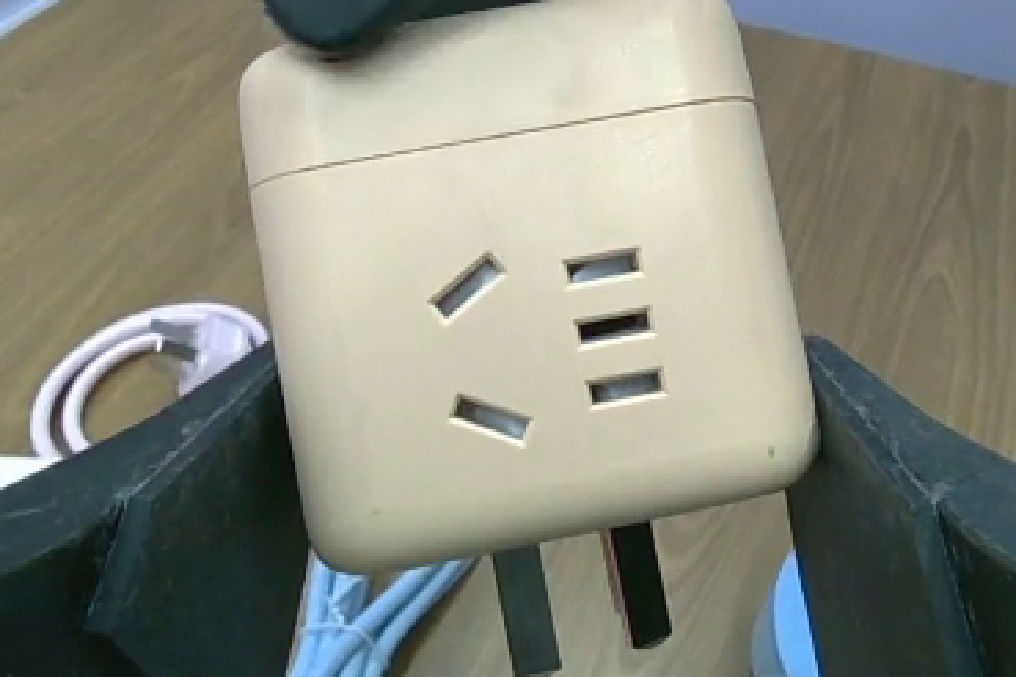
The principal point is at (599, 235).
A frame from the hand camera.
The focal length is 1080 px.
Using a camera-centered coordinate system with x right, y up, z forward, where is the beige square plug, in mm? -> [-7, -9, 112]
